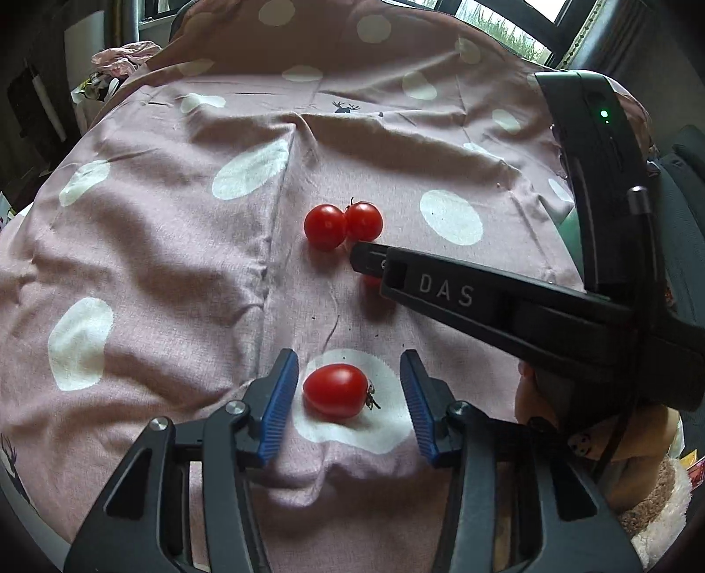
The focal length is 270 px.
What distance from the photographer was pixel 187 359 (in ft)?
0.335

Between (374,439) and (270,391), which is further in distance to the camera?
(374,439)

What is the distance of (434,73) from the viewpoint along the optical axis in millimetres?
354

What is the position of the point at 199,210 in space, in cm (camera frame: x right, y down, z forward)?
(-10.5, -5.3, 15.8)

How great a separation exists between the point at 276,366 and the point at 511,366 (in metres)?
0.160

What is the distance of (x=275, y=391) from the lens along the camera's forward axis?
0.089 metres

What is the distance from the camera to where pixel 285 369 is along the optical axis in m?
0.105

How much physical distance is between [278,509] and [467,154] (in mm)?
332

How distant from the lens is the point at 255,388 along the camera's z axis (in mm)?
90

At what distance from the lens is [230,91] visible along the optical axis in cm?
26.8

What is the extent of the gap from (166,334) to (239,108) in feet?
0.907

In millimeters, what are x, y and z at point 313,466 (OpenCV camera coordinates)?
(-16, 69, 88)

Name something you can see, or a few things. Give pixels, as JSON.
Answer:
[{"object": "green indicator light", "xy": [604, 113]}]

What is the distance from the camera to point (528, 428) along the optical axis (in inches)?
2.63

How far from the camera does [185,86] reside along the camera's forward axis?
257mm

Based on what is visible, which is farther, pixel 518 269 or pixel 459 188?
pixel 459 188

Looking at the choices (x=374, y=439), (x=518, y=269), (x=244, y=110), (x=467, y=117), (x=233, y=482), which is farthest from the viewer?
(x=467, y=117)

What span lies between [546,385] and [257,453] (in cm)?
9.8
